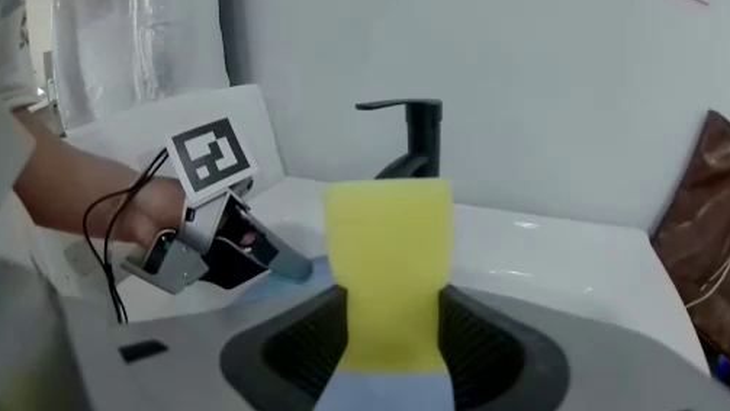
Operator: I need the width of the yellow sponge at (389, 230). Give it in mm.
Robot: 58
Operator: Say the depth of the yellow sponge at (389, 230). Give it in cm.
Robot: 11
